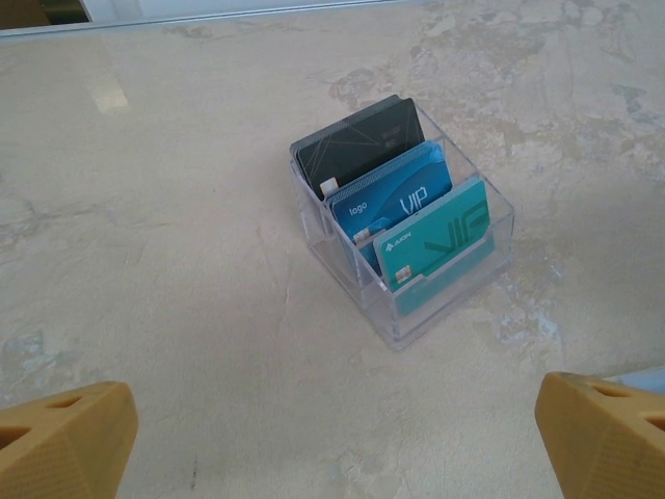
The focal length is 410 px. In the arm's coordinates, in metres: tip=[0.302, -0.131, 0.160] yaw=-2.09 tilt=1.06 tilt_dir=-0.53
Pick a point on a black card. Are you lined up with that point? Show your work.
Black card: pixel (368, 139)
Spot straight below the gripper: (322, 468)
Error right in the picture ≈ 0.025 m
Error up in the picture ≈ 0.174 m
Picture right, in the arm's axes = (cos(yaw), sin(yaw)) = (cos(-2.09), sin(-2.09)) = (-0.496, -0.868)
Picture up, in the arm's axes = (-sin(yaw), cos(yaw)) = (0.868, -0.496)
Move = error right × picture right + error up × picture up = 0.025 × (-0.496, -0.868) + 0.174 × (0.868, -0.496) = (0.139, -0.108) m
Goal = tip + move = (0.302, -0.131) + (0.139, -0.108) = (0.441, -0.239) m
Distance to move = √(0.139² + (-0.108)²) = 0.176 m
Lined up (within 0.02 m)? 0.176 ≥ 0.02, so no
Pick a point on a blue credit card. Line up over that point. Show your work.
Blue credit card: pixel (375, 202)
Spot straight below the gripper: (322, 468)
Error right in the picture ≈ 0.028 m
Error up in the picture ≈ 0.135 m
Picture right, in the arm's axes = (cos(yaw), sin(yaw)) = (cos(-2.09), sin(-2.09)) = (-0.496, -0.868)
Picture up, in the arm's axes = (-sin(yaw), cos(yaw)) = (0.868, -0.496)
Move = error right × picture right + error up × picture up = 0.028 × (-0.496, -0.868) + 0.135 × (0.868, -0.496) = (0.103, -0.091) m
Goal = tip + move = (0.302, -0.131) + (0.103, -0.091) = (0.405, -0.222) m
Distance to move = √(0.103² + (-0.091)²) = 0.137 m
Lined up to begin with (within 0.02 m)? 0.137 ≥ 0.02, so no
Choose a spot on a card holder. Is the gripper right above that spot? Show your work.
Card holder: pixel (402, 314)
Spot straight below the gripper: (322, 468)
Error right in the picture ≈ 0.046 m
Error up in the picture ≈ 0.081 m
Picture right, in the arm's axes = (cos(yaw), sin(yaw)) = (cos(-2.09), sin(-2.09)) = (-0.496, -0.868)
Picture up, in the arm's axes = (-sin(yaw), cos(yaw)) = (0.868, -0.496)
Move = error right × picture right + error up × picture up = 0.046 × (-0.496, -0.868) + 0.081 × (0.868, -0.496) = (0.047, -0.080) m
Goal = tip + move = (0.302, -0.131) + (0.047, -0.080) = (0.349, -0.211) m
Distance to move = √(0.047² + (-0.080)²) = 0.093 m
Lined up (within 0.02 m)? 0.093 ≥ 0.02, so no
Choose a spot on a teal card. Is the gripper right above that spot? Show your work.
Teal card: pixel (411, 250)
Spot straight below the gripper: (322, 468)
Error right in the picture ≈ 0.050 m
Error up in the picture ≈ 0.110 m
Picture right, in the arm's axes = (cos(yaw), sin(yaw)) = (cos(-2.09), sin(-2.09)) = (-0.496, -0.868)
Picture up, in the arm's axes = (-sin(yaw), cos(yaw)) = (0.868, -0.496)
Move = error right × picture right + error up × picture up = 0.050 × (-0.496, -0.868) + 0.110 × (0.868, -0.496) = (0.071, -0.098) m
Goal = tip + move = (0.302, -0.131) + (0.071, -0.098) = (0.373, -0.229) m
Distance to move = √(0.071² + (-0.098)²) = 0.121 m
Lined up (within 0.02 m)? 0.121 ≥ 0.02, so no
